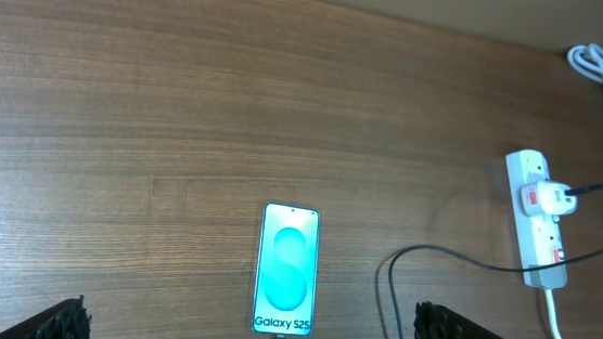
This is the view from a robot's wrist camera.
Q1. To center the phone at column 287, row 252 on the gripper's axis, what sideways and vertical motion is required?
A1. The gripper should go 3.4 centimetres to the right and 16.6 centimetres down.

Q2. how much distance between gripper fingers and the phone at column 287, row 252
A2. The gap is 31.6 centimetres.

